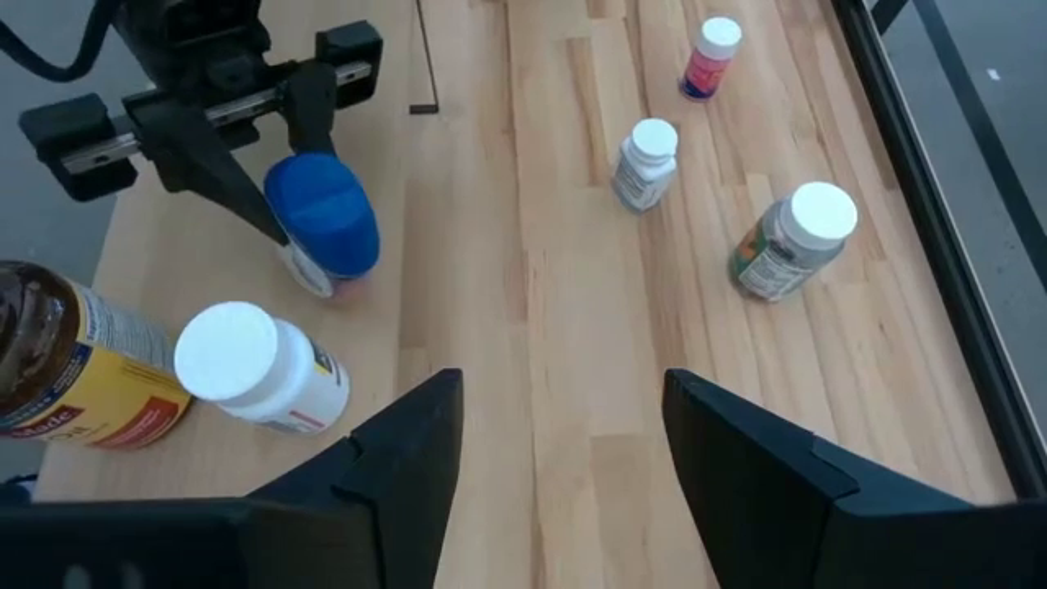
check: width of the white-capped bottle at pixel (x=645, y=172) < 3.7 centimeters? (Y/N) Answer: N.
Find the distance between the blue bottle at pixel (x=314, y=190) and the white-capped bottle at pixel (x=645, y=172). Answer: 310 millimeters.
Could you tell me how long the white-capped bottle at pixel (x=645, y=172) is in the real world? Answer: 87 millimeters.
